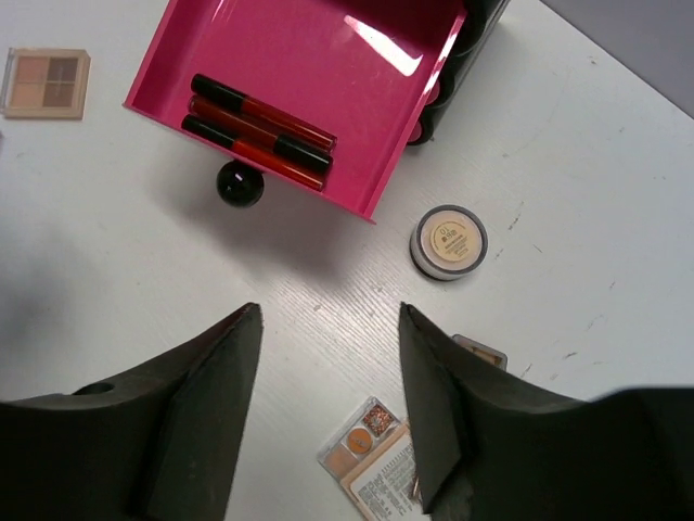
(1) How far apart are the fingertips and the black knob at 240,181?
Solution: 15.2 cm
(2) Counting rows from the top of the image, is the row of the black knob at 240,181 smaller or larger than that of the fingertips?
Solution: smaller
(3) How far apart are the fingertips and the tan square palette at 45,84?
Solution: 41.0 cm
